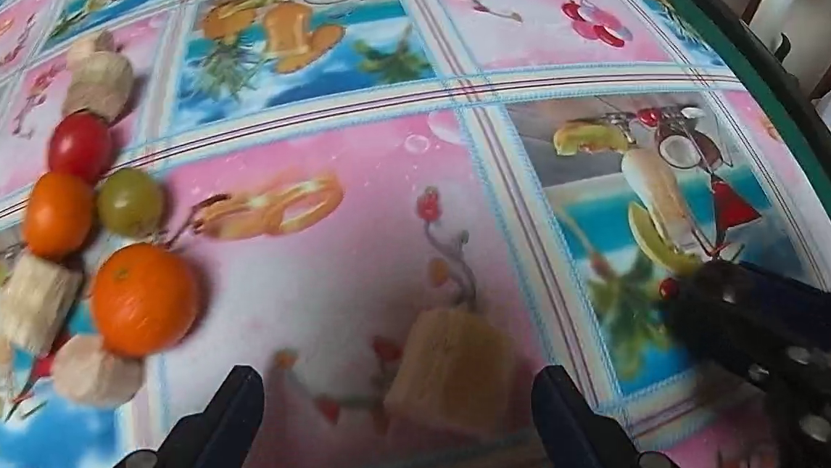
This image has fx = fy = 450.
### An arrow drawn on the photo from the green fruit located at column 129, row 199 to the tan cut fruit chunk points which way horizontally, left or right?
Right.

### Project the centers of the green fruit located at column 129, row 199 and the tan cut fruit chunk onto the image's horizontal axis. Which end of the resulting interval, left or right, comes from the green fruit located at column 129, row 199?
Left.

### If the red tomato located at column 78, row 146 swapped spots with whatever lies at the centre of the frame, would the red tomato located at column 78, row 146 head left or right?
Right.

